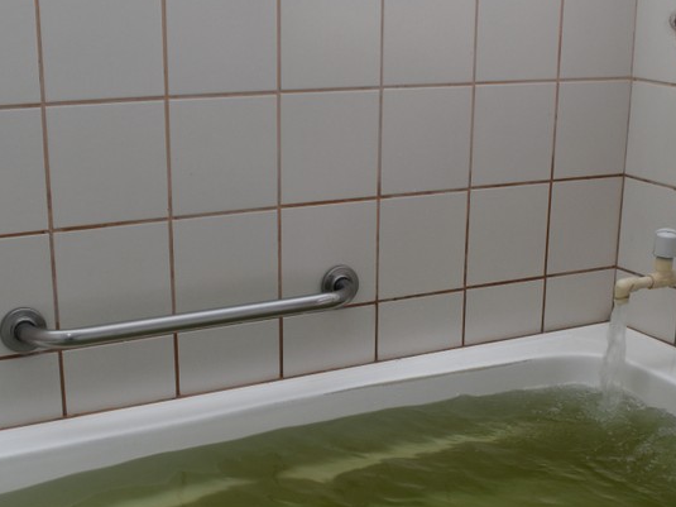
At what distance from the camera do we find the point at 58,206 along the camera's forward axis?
1.96 meters

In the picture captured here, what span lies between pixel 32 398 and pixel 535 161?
3.63ft

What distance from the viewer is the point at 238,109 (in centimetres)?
207

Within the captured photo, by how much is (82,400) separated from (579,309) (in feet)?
3.67

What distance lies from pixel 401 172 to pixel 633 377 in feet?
2.12

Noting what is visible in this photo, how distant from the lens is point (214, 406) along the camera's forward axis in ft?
6.88

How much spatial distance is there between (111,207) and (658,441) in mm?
1097

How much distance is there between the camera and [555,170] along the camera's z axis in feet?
8.00

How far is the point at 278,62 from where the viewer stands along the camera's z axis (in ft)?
6.86

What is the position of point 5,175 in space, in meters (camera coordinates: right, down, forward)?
(-0.53, -0.12, 1.91)

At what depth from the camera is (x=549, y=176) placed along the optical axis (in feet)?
7.99

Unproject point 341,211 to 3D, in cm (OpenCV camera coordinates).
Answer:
(1, -8, 221)

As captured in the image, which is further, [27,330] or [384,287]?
[384,287]

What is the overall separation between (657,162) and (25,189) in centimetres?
129

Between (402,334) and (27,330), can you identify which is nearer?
(27,330)

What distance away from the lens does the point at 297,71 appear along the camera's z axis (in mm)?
2110

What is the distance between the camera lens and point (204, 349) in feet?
7.01

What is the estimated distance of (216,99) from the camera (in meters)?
2.05

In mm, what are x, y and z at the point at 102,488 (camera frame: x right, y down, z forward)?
(-387, 390, 1928)

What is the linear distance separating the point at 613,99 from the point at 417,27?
52 centimetres
